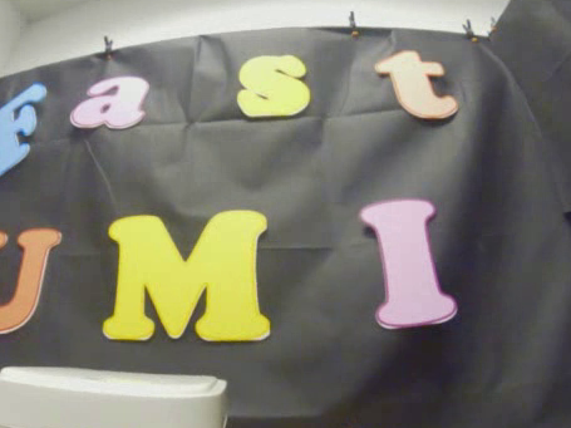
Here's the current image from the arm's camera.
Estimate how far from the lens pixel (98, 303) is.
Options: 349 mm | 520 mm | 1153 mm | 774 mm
774 mm
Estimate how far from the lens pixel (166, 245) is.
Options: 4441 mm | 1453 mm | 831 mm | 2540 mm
831 mm
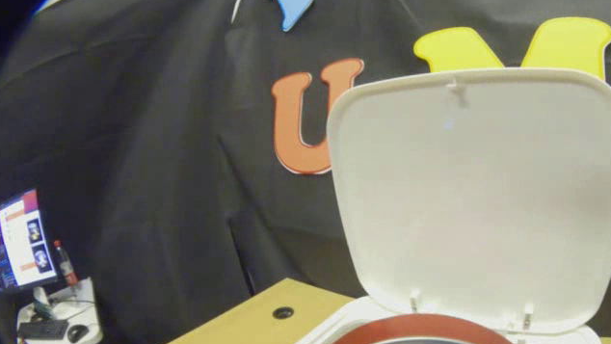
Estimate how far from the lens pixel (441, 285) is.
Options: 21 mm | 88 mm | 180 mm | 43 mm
180 mm
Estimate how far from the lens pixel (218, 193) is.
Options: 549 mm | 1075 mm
1075 mm
